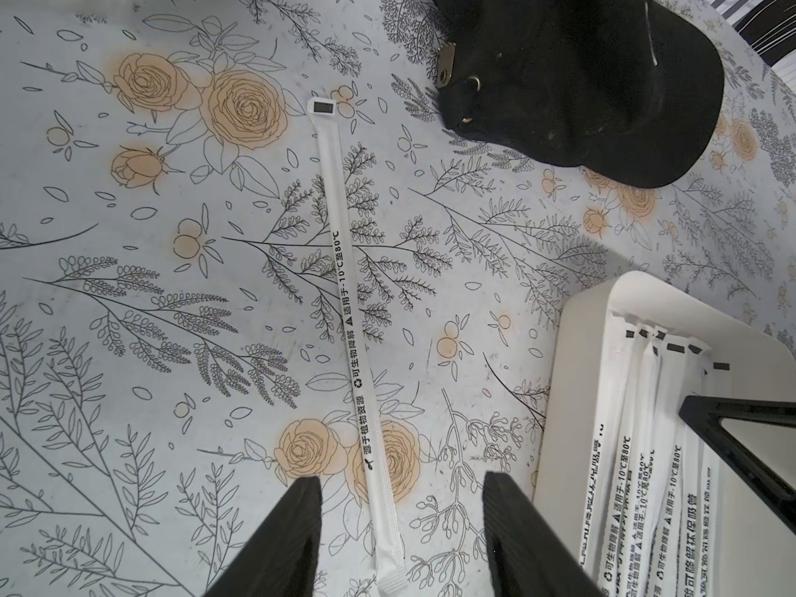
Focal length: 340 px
Q: Current distance from fingertips to the storage box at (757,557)?
(1) 0.552 meters (2) 0.298 meters
A: 2
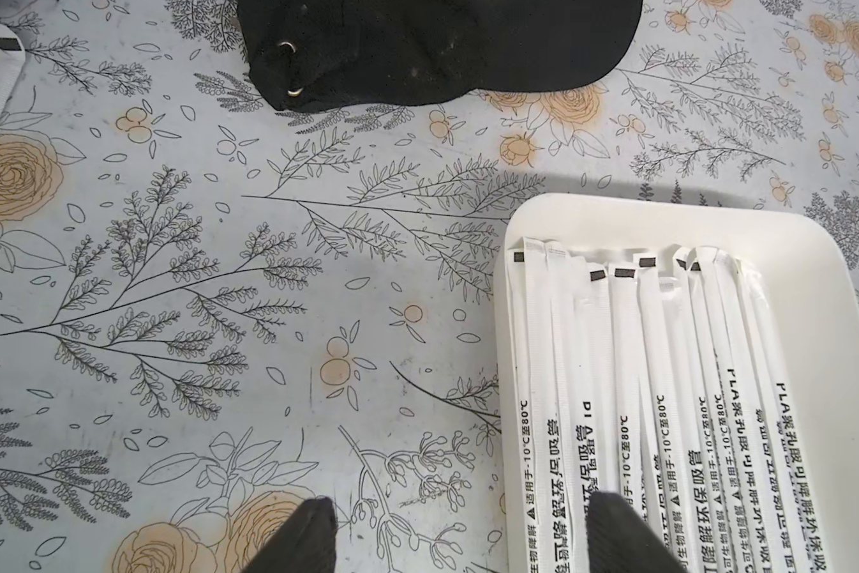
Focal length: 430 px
Q: Current distance from fingertips to the black cap?
(1) 0.138 meters (2) 0.291 meters (3) 0.200 meters (4) 0.095 meters
A: 3
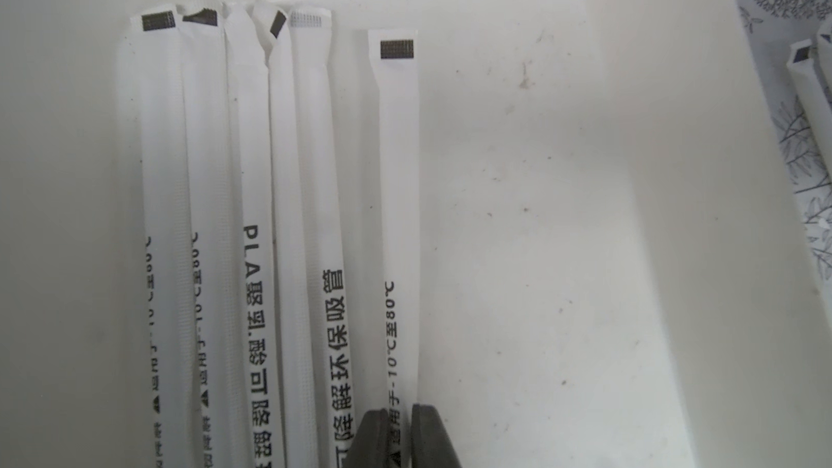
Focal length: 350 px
Q: Current distance from fingertips to the white storage box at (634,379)?
(1) 0.289 meters (2) 0.557 meters (3) 0.078 meters (4) 0.150 meters
A: 3
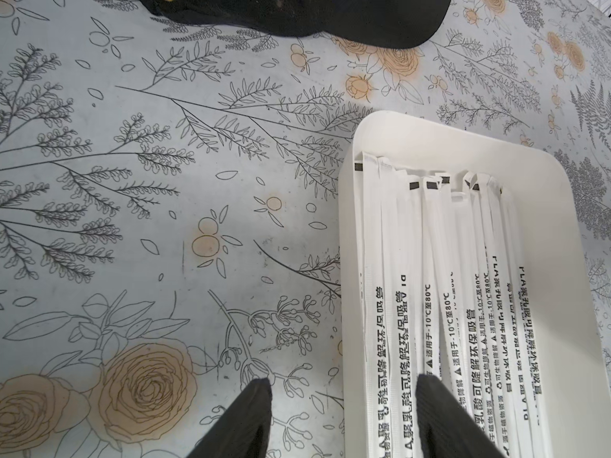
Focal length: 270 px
Q: Current distance from fingertips to the storage box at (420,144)?
(1) 0.275 meters (2) 0.141 meters
A: 2
